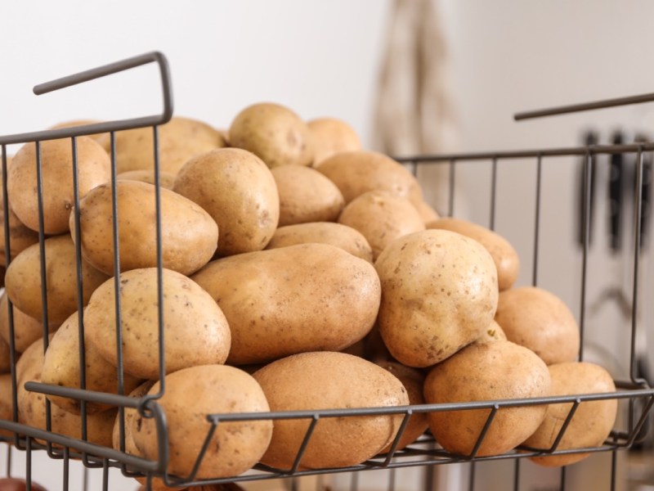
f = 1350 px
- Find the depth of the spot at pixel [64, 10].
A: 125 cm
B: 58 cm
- A
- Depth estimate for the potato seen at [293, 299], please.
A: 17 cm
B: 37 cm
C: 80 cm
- C
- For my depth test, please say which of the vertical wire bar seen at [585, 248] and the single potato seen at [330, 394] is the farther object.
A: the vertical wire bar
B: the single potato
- A
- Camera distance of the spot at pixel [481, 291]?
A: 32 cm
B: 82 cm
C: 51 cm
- B
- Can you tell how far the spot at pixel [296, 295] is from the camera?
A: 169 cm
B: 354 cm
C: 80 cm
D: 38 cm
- C
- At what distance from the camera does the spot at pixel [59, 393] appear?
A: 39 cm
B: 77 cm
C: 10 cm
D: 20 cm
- B
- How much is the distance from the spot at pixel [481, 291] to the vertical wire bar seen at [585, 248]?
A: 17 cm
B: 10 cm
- A
